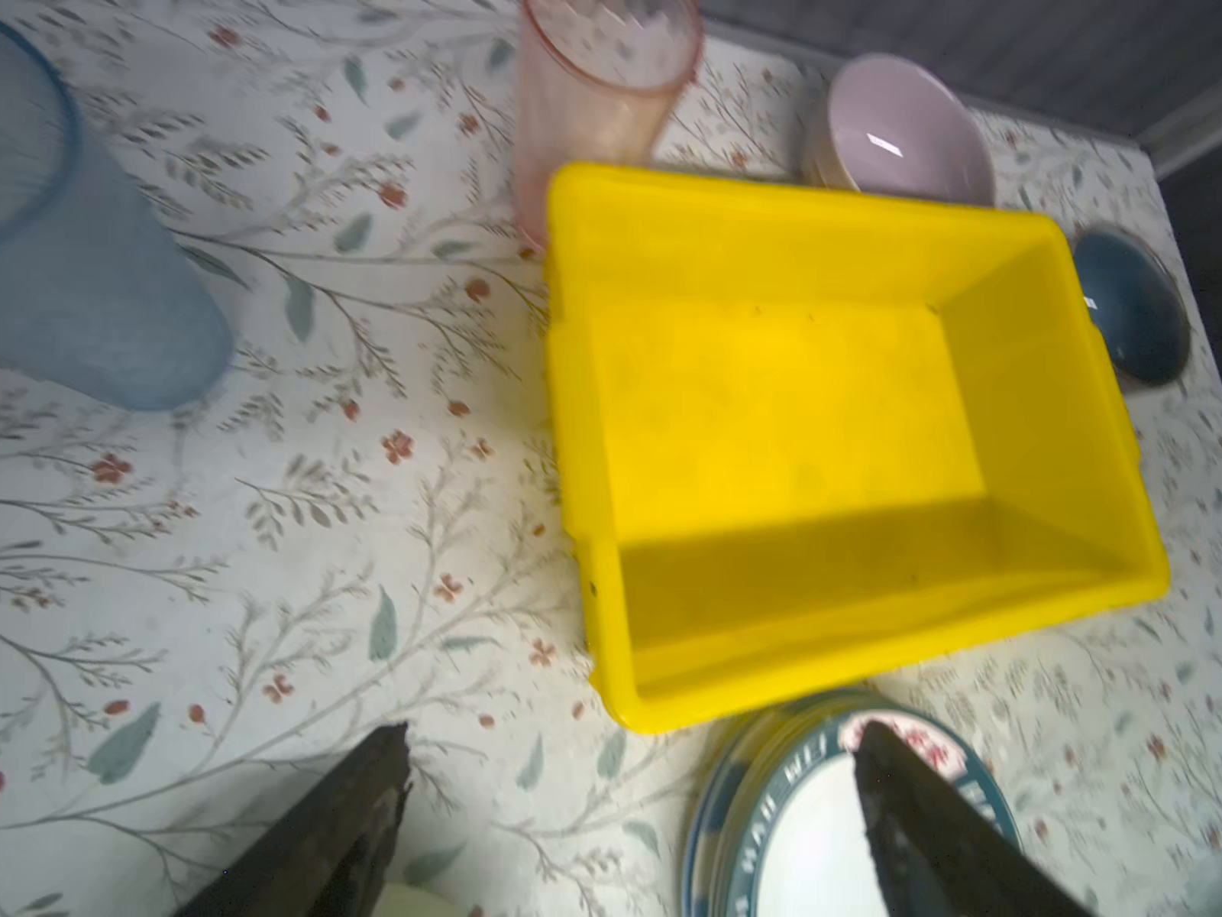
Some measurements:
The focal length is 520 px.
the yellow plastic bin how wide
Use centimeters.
24.5 centimetres
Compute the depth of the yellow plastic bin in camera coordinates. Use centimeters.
37.6 centimetres
